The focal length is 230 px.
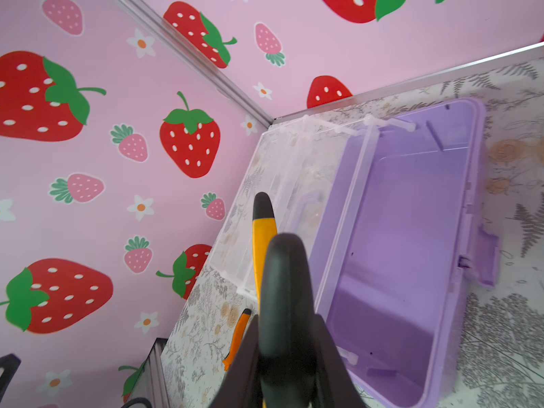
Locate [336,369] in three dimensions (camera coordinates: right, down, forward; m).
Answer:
(0.018, 0.042, 0.062)

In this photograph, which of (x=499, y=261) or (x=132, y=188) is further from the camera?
(x=132, y=188)

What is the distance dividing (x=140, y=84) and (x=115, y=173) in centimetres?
22.4

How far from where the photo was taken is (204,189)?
73.2cm

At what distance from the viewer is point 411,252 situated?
0.261m

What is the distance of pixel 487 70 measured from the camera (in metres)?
0.277

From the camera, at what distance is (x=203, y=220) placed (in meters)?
0.743

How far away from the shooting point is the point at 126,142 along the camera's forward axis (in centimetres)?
61.2

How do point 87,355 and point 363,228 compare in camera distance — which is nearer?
point 363,228

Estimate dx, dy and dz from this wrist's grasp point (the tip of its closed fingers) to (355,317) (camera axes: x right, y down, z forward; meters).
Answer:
(0.099, 0.084, 0.185)

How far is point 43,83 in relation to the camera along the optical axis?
0.523 meters

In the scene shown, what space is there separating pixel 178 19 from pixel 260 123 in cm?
33.9

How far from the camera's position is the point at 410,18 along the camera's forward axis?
0.307 meters

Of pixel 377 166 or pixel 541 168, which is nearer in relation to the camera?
pixel 541 168

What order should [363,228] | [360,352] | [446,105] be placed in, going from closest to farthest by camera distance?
1. [446,105]
2. [360,352]
3. [363,228]

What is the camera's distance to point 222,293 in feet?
1.806

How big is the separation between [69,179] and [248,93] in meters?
0.503

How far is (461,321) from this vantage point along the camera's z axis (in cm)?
19.2

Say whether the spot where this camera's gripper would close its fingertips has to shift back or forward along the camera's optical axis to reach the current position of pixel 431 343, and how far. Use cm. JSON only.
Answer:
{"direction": "forward", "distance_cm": 12.1}

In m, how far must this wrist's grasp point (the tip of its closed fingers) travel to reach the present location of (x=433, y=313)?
0.212

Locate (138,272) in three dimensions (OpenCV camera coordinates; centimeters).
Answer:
(-36.7, 17.8, 66.9)

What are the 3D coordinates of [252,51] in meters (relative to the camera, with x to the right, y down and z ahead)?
(-0.045, -0.339, 0.541)

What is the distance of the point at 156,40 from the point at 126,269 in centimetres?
57.5

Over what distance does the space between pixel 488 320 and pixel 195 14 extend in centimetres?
70.4

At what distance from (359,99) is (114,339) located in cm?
84.3

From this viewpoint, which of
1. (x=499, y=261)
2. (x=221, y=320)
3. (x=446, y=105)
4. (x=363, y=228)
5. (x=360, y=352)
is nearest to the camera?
(x=499, y=261)

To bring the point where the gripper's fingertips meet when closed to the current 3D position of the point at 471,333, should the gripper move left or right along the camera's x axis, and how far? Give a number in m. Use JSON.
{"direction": "right", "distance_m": 0.176}
